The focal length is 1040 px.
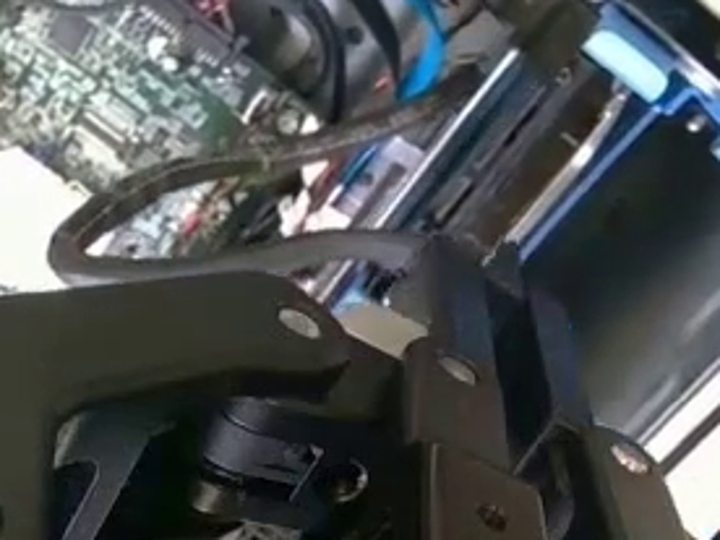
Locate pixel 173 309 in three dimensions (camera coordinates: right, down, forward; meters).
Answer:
(-0.019, 0.004, 0.107)

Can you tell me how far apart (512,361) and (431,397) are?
0.129 feet

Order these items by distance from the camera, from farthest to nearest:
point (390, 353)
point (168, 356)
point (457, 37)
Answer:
point (457, 37), point (390, 353), point (168, 356)

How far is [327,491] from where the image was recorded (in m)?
0.11

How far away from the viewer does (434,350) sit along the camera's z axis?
0.13m

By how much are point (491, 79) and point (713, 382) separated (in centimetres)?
7.3

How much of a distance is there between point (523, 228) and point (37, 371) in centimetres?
13.4

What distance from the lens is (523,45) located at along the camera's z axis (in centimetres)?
16.8

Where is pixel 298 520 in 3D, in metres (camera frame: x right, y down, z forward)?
(-0.007, 0.027, 0.112)

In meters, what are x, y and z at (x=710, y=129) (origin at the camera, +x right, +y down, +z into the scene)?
(0.073, -0.029, 0.213)

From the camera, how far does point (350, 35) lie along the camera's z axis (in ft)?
1.10

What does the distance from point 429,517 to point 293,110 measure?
10.32 inches

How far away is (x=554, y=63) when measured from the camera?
0.17m

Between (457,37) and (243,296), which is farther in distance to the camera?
(457,37)

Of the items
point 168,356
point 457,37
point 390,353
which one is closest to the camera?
point 168,356

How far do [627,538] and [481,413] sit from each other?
0.070 feet

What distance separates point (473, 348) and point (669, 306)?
0.421 feet

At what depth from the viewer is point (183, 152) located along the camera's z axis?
350mm

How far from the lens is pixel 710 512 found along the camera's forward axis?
37.9cm

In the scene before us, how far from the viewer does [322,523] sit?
0.371 feet

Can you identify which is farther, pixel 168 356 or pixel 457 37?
pixel 457 37

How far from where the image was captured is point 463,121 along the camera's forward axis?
0.21 m
